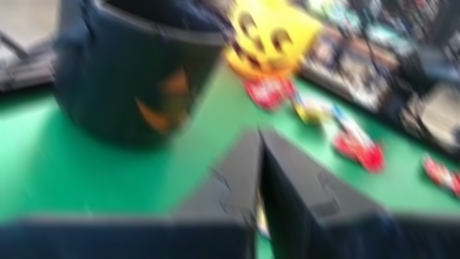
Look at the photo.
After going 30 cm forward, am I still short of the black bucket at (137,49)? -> No.
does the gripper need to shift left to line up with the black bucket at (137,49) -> Yes.
